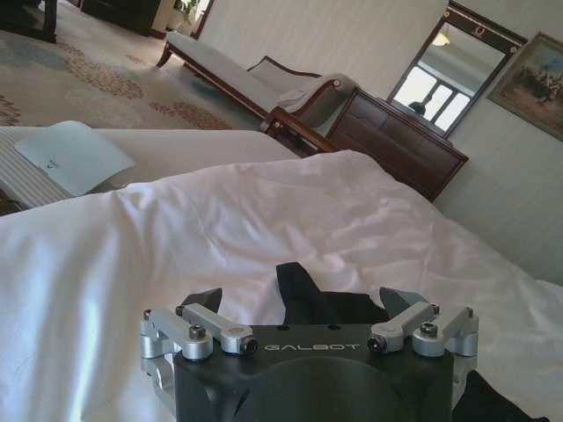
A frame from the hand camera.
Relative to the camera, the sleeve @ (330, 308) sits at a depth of 46 cm.
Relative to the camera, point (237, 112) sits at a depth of 361 cm.
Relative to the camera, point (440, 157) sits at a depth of 295 cm.
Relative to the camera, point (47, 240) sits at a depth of 32 cm.
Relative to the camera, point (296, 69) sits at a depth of 371 cm.
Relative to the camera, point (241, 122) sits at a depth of 339 cm.
